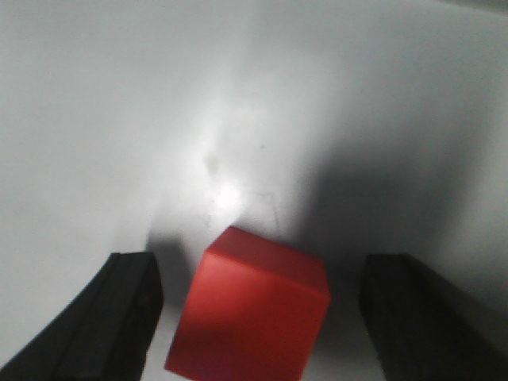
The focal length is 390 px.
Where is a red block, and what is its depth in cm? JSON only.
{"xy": [256, 305], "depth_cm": 10.2}
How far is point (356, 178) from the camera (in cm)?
13.5
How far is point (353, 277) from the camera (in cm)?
13.6
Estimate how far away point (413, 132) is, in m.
0.133
